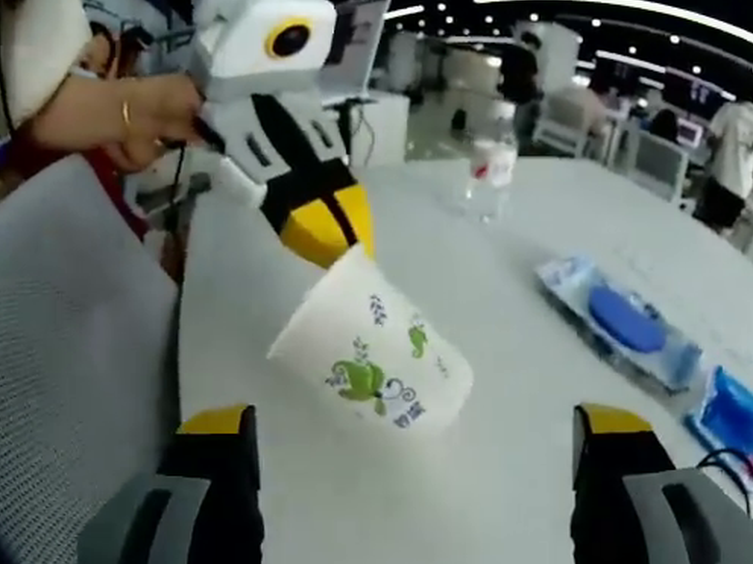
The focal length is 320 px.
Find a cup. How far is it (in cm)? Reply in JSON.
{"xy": [372, 357], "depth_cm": 11.7}
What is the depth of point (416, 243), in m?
0.392
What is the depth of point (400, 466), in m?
0.175
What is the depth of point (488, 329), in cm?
28.3
